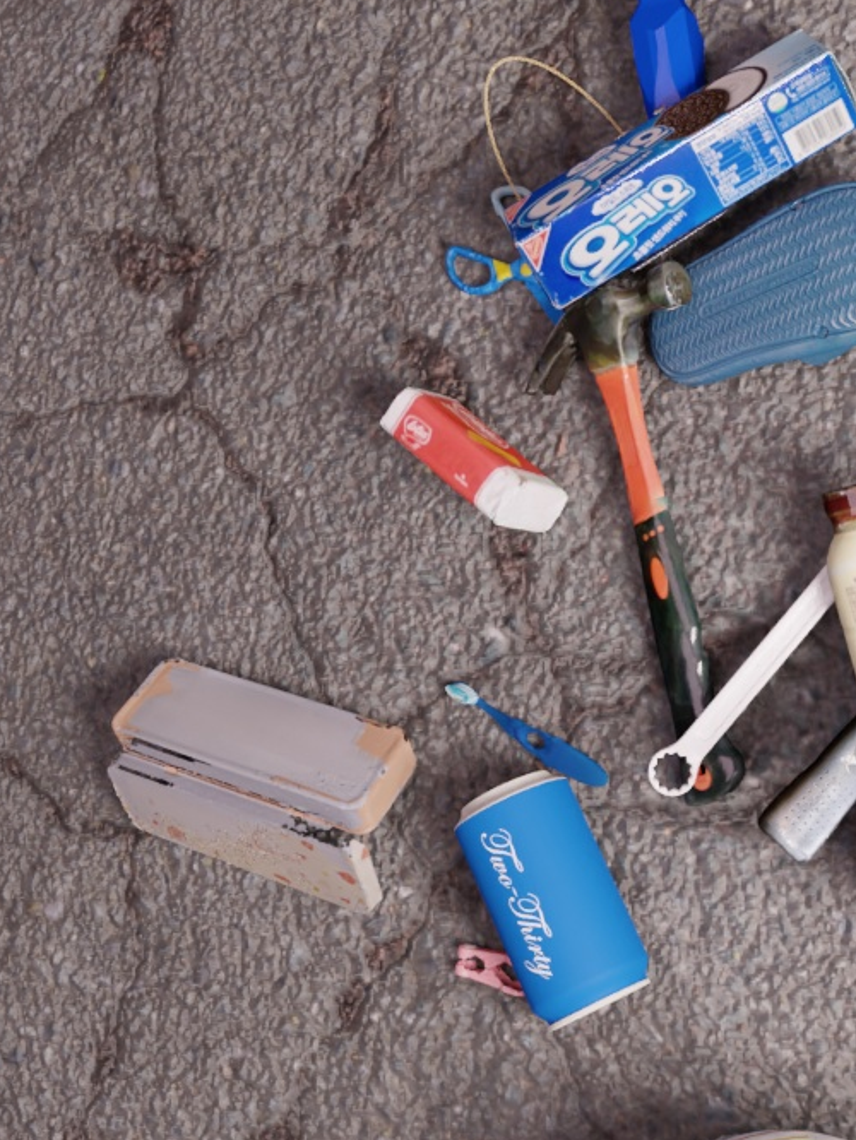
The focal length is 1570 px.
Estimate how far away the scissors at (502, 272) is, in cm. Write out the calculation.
Opposite edges: (499, 186), (557, 320)
True size across the view: about 10.0 cm
Apparent size = sqrt((557 - 499)^2 + (320 - 186)^2) = 146 px
Depth = focal length * true size / apparent size = 1570 * 10.0 / 146 = 107.5 cm
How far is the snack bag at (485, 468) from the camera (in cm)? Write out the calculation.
Opposite edges: (396, 396), (552, 525)
True size across the view: about 13.4 cm
Apparent size = sqrt((552 - 396)^2 + (525 - 396)^2) = 202 px
Depth = focal length * true size / apparent size = 1570 * 13.4 / 202 = 104.1 cm
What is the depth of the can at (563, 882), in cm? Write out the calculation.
Opposite edges: (500, 784), (599, 1010)
True size across the view: about 15.5 cm
Apparent size = sqrt((599 - 500)^2 + (1010 - 784)^2) = 247 px
Depth = focal length * true size / apparent size = 1570 * 15.5 / 247 = 98.5 cm
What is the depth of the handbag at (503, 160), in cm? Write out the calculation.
Opposite edges: (484, 74), (622, 131)
True size across the view: about 10.1 cm
Apparent size = sqrt((622 - 484)^2 + (131 - 74)^2) = 149 px
Depth = focal length * true size / apparent size = 1570 * 10.1 / 149 = 106.4 cm
